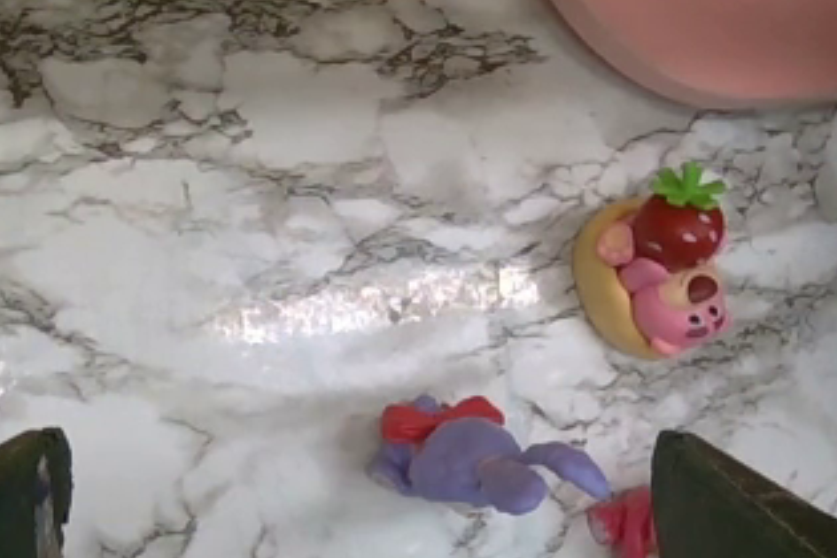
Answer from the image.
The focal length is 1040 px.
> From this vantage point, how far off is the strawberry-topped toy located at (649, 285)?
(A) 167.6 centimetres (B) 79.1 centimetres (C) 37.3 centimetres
C
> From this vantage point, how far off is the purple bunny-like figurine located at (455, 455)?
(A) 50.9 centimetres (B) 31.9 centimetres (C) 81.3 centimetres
B
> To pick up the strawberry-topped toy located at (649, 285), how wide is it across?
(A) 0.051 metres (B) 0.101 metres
A
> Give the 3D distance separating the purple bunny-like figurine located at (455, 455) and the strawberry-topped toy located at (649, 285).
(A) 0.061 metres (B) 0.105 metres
B
